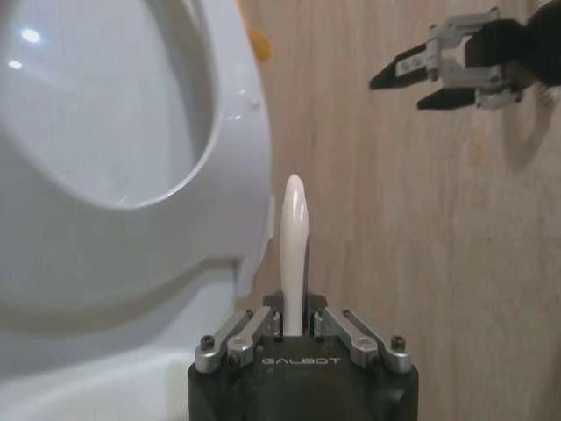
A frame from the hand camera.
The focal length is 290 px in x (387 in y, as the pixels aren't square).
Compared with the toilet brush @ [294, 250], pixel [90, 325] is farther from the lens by 8.2cm.
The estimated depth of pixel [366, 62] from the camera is 65.6cm.
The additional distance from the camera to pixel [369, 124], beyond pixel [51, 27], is 36.3cm.
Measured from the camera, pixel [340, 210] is 66.3cm away.
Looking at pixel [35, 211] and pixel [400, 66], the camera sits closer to pixel [35, 211].
